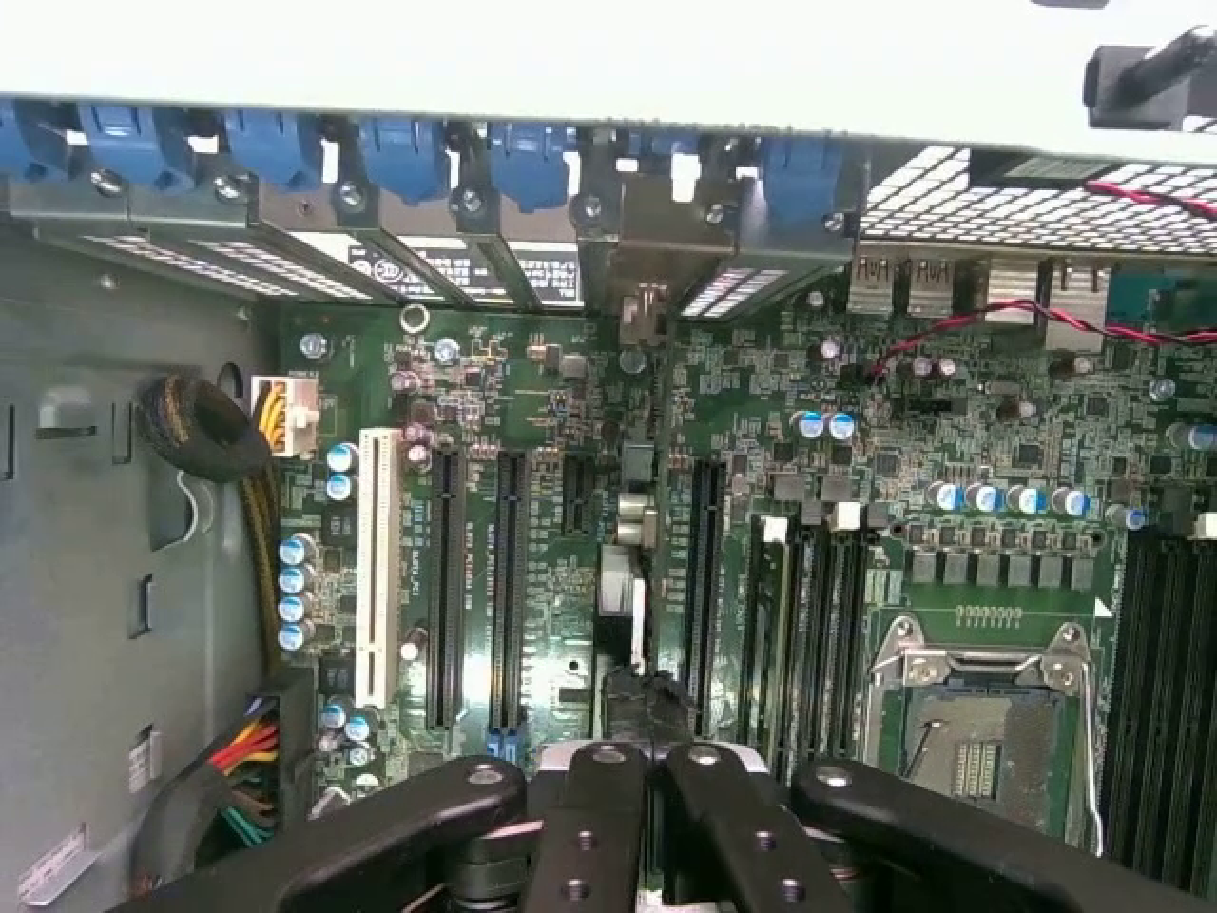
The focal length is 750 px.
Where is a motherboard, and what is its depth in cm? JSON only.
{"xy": [860, 543], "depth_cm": 23.5}
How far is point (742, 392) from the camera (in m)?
0.237
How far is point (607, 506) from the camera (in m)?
0.239
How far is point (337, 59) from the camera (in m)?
0.081
